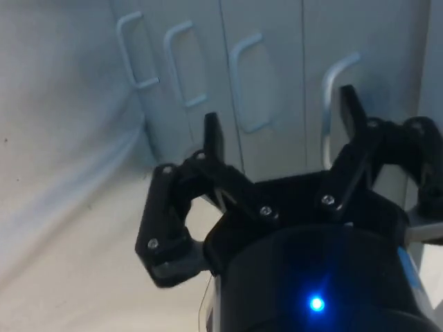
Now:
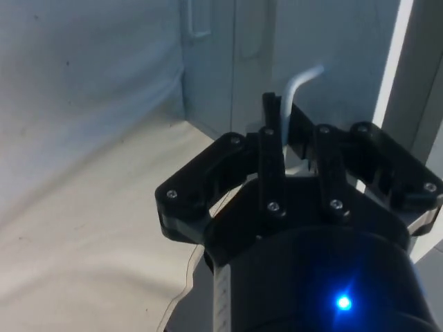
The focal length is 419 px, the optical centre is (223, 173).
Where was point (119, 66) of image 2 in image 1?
[67, 130]
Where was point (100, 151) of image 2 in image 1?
[65, 221]
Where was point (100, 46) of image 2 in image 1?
[38, 114]
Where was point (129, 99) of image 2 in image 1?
[86, 161]
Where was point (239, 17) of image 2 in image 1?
[178, 61]
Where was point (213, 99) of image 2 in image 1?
[178, 147]
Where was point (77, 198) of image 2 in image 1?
[50, 274]
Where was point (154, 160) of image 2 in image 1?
[131, 217]
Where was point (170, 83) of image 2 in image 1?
[132, 135]
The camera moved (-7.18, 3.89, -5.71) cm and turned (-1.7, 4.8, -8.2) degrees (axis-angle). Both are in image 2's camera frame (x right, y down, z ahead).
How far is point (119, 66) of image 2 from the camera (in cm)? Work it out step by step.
Match in image 1: (67, 130)
Lens distortion: small
With the camera's turn undone = (67, 130) rotated by (1.7, -4.8, 8.2) degrees = (34, 90)
Shift in x = 34 - 119 = -85 px
Pixels from centre = 34 - 223 = -189 px
Depth = (focal length × move right - pixels from centre × move ahead) / shift = (419 × (-7.18) - (-189) × (-5.71)) / (-85) = (-3008.42 - 1079.19) / (-85) = -4087.61 / (-85) = 48.1 cm
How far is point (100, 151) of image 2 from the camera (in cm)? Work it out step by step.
Match in image 1: (65, 221)
Lens distortion: small
With the camera's turn undone = (65, 221) rotated by (1.7, -4.8, 8.2) degrees = (19, 184)
Shift in x = 19 - 100 = -81 px
Pixels from centre = 19 - 223 = -204 px
Depth = (focal length × move right - pixels from centre × move ahead) / shift = (419 × (-7.18) - (-204) × (-5.71)) / (-81) = (-3008.42 - 1164.84) / (-81) = -4173.26 / (-81) = 51.5 cm
